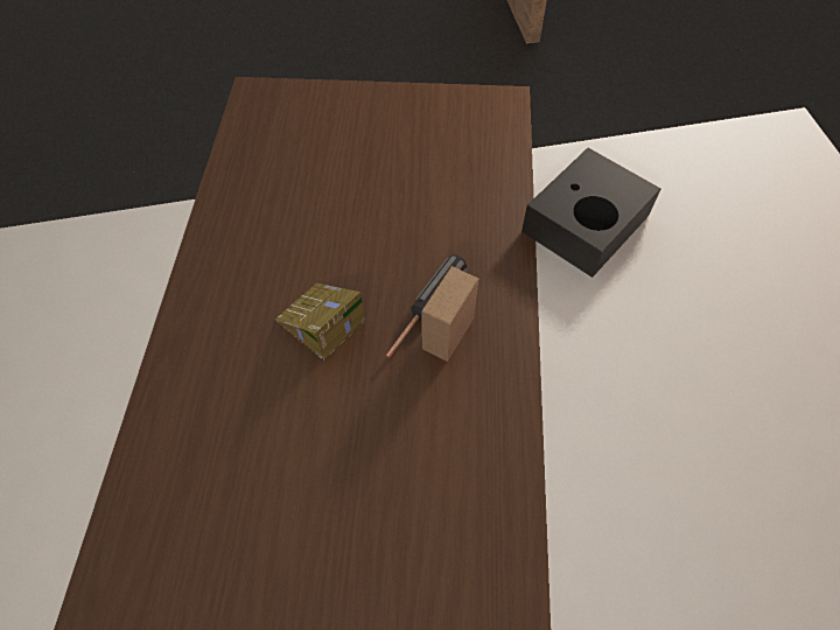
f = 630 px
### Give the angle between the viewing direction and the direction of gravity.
31 deg.

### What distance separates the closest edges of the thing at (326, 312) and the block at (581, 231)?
15.5cm.

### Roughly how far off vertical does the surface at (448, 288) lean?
90 deg.

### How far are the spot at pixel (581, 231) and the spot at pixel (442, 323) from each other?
14.4cm.

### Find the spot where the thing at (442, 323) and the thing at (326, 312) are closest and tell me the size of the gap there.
5.1cm.

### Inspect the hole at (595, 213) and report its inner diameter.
3.6cm.

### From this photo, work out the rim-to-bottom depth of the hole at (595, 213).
2.9cm.

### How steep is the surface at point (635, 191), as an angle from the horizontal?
0 deg.

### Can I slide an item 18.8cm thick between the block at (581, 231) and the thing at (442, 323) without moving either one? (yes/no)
No.

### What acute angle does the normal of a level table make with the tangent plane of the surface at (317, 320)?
54 deg.

